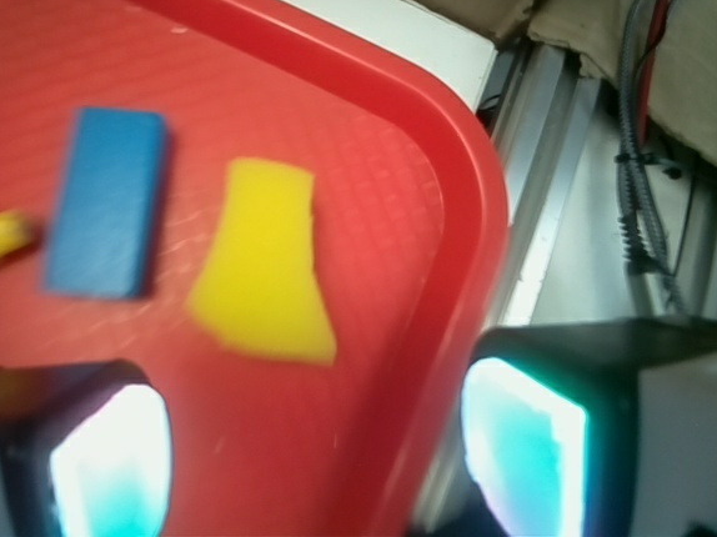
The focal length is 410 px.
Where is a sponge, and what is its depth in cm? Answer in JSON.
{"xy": [262, 260], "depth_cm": 12.1}
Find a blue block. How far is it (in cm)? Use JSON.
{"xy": [105, 204], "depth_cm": 12.8}
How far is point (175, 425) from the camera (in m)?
0.13
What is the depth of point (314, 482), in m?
0.14
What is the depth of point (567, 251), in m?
0.16
